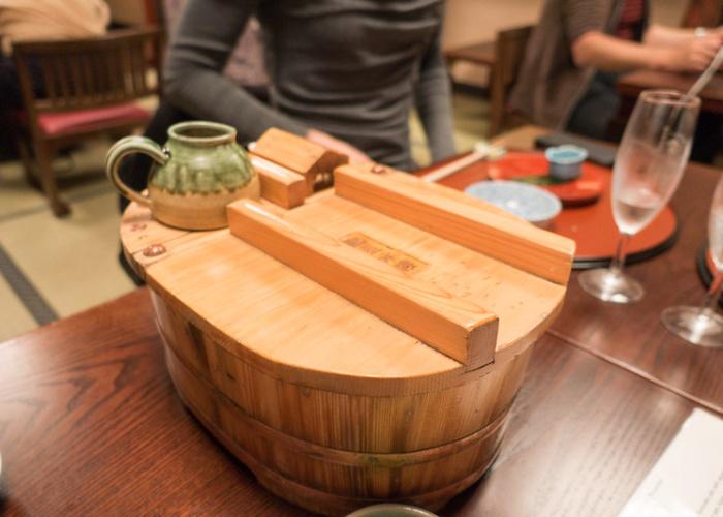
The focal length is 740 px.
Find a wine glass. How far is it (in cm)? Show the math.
Location: (645, 179)
Edges: (605, 299), (673, 92)
Size in the image = sqrt((673 - 605)^2 + (299 - 92)^2) = 218 px
True size: about 22.0 cm
Distance from the camera = focal length * true size / size in the image = 740 * 22.0 / 218 = 74.7 cm
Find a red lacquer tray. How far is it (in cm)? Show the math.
Location: (583, 215)
Edges: (428, 170), (665, 248)
Size in the image = sqrt((665 - 428)^2 + (248 - 170)^2) = 250 px
True size: about 29.9 cm
Distance from the camera = focal length * true size / size in the image = 740 * 29.9 / 250 = 88.5 cm
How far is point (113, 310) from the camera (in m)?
0.74
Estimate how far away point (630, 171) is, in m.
0.75
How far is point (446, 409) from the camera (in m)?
0.50
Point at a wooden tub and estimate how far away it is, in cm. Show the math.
Location: (353, 333)
Edges: (158, 324), (533, 339)
Size in the image = sqrt((533 - 158)^2 + (339 - 324)^2) = 375 px
True size: about 27.1 cm
Distance from the camera = focal length * true size / size in the image = 740 * 27.1 / 375 = 53.5 cm
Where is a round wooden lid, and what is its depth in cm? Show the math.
Location: (338, 322)
Edges: (139, 272), (564, 294)
Size in the image = sqrt((564 - 139)^2 + (294 - 272)^2) = 426 px
True size: about 31.2 cm
Distance from the camera = focal length * true size / size in the image = 740 * 31.2 / 426 = 54.2 cm
